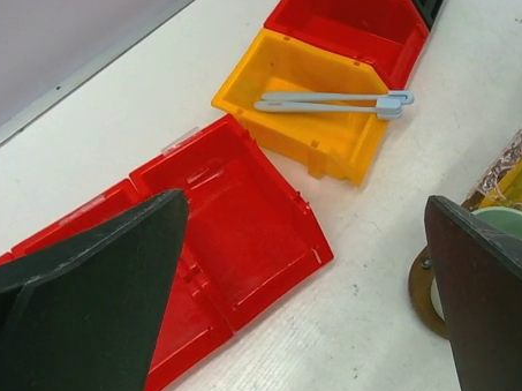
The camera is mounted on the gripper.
the yellow bin at <264, 70> approach depth from the gripper tips ... 35 cm.
the yellow bin at <264, 70> left or right of hand ... Left.
